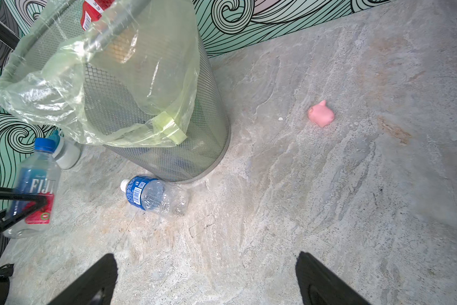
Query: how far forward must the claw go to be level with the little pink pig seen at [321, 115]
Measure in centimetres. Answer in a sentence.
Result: Ignoring sideways offset, the little pink pig seen at [321, 115] is ahead of the fingertips along the gripper's axis by 25.2 cm.
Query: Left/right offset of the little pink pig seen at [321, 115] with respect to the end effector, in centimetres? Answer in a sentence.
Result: The lateral offset of the little pink pig seen at [321, 115] from the gripper fingertips is 20.4 cm to the right.
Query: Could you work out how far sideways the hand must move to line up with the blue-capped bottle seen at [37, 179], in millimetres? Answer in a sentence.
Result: To line the gripper up with the blue-capped bottle seen at [37, 179], it needs to move 302 mm to the left.
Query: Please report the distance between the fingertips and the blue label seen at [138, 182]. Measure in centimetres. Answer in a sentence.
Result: The gap between the jaw tips and the blue label seen at [138, 182] is about 30.2 cm.
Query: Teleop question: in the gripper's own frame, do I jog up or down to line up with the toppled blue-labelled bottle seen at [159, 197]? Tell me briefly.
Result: Move down.
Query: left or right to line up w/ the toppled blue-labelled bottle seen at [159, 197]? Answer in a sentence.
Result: Relative to the end effector, the toppled blue-labelled bottle seen at [159, 197] falls on the left.
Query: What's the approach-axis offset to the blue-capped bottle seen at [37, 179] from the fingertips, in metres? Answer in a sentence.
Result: Measured along the approach axis, the fingertips are short of the blue-capped bottle seen at [37, 179] by 0.221 m.
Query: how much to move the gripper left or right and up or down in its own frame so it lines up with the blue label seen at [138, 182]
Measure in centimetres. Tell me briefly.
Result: Move 13.2 cm to the left and 11.6 cm down.
